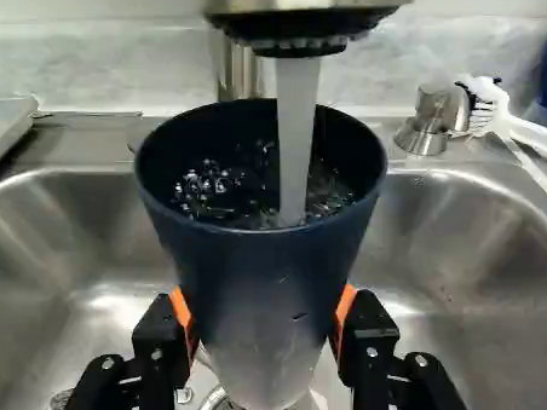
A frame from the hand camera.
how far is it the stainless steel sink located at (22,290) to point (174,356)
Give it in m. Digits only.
0.305
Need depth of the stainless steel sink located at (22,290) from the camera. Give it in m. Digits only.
0.303
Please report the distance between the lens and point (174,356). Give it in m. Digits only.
0.118
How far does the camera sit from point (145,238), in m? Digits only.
0.354
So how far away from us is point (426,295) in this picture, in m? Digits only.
0.377
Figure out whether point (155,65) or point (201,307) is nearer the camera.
point (201,307)
